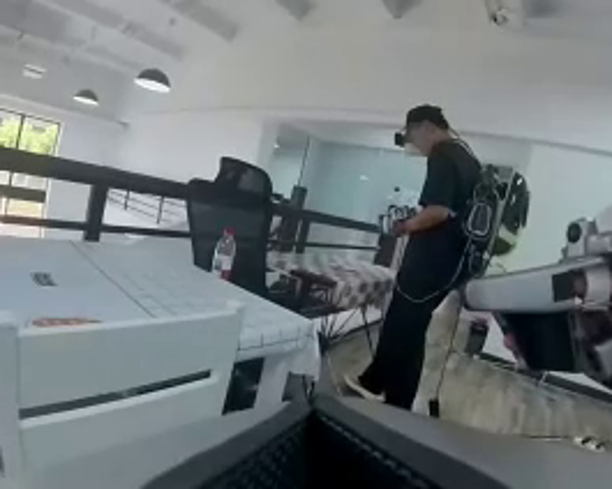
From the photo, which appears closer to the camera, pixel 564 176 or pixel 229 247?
pixel 229 247

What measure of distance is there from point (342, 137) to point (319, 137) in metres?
0.344

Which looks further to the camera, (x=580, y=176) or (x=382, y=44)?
(x=382, y=44)

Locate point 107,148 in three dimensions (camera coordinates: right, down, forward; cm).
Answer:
(-340.1, -163.7, 537.2)

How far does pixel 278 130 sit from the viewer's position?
14.938 feet

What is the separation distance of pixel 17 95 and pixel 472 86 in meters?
6.688

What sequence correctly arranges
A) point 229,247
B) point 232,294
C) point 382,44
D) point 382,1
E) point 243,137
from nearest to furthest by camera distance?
point 232,294, point 229,247, point 382,1, point 382,44, point 243,137

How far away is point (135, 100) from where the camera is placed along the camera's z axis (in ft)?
17.730

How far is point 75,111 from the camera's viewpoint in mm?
5209

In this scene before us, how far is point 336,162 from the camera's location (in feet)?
14.240

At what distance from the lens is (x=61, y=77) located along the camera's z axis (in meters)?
4.955

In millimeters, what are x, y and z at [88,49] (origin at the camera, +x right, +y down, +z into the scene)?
(-3652, -3284, 4829)

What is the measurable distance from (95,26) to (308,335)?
6087 millimetres

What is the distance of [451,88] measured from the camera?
328.8 cm

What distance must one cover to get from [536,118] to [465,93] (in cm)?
75.5

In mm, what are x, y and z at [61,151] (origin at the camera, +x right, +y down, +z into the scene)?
(-4230, -1606, 5177)

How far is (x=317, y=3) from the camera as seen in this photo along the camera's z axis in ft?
12.270

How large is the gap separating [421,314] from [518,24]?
3172 mm

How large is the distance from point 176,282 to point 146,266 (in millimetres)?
161

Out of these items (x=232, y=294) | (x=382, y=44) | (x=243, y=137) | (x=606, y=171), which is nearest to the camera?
(x=232, y=294)

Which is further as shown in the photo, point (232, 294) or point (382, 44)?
point (382, 44)

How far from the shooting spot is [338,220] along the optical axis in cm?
267.1

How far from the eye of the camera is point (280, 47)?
436.9 cm
